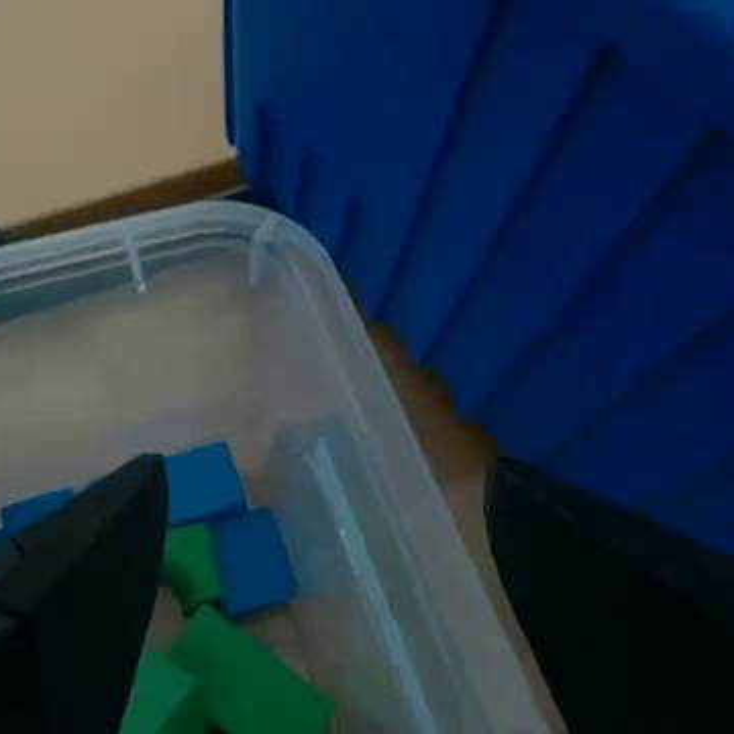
Give the lateral move that would center the gripper on the long green block at pixel (x=190, y=578).
A) 4.2 cm to the right B) 4.2 cm to the left
B
To aim at the long green block at pixel (x=190, y=578), must I shift up or down in what my camera sees?
A) up B) down
B
How far forward must the end effector still travel before its fingertips come level with the long green block at pixel (x=190, y=578)?
A) 18.7 cm B) 11.0 cm
B
